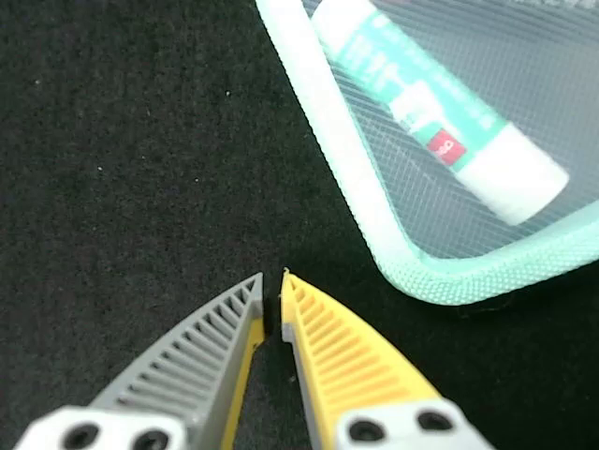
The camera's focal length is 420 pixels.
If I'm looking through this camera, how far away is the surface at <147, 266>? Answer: 6.6 inches
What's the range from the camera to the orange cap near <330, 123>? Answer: no orange cap in this image
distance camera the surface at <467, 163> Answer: 5.8 inches
